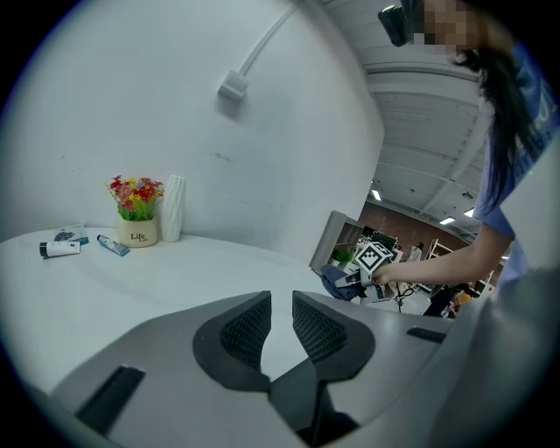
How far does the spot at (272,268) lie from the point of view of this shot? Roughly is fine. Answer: 0.46 meters
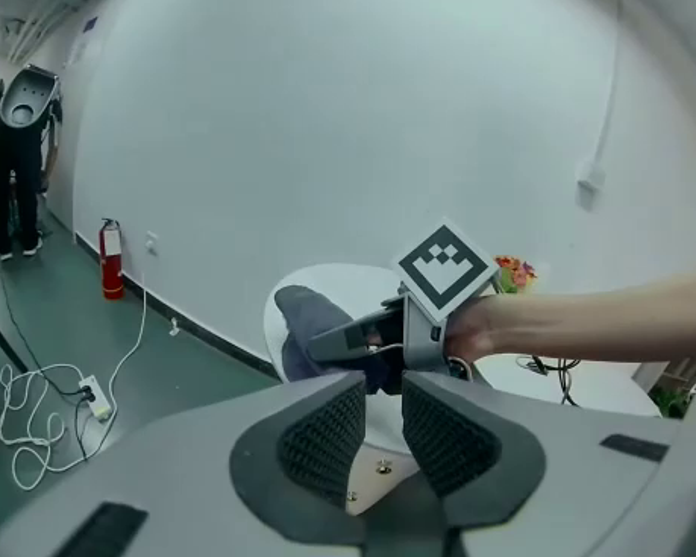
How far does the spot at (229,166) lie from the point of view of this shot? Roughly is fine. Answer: 0.82 meters
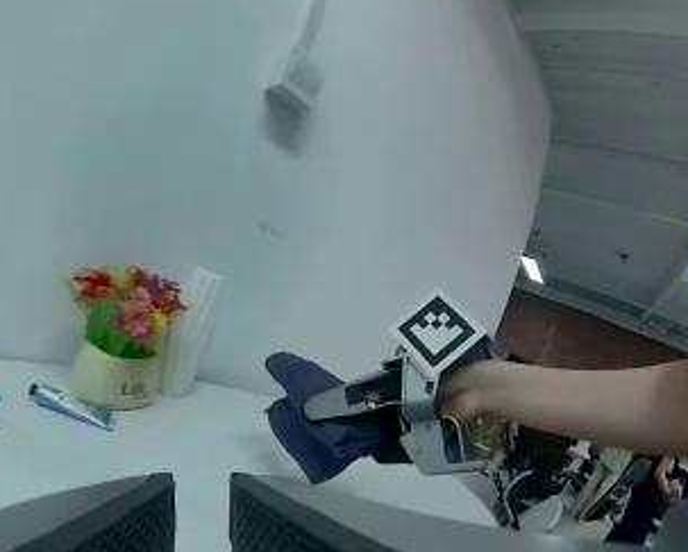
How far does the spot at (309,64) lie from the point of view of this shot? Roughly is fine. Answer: 0.57 meters
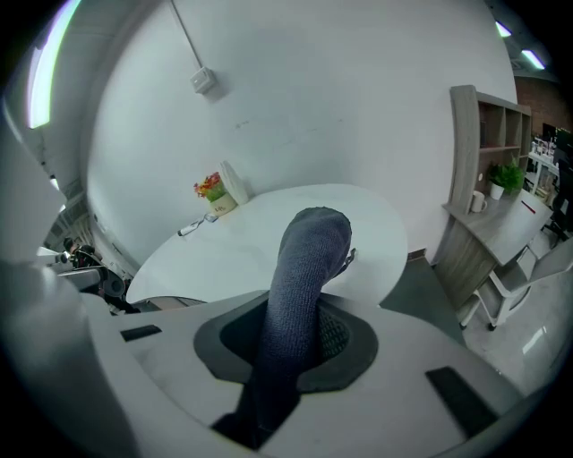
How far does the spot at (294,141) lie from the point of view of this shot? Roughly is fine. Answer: 0.49 meters
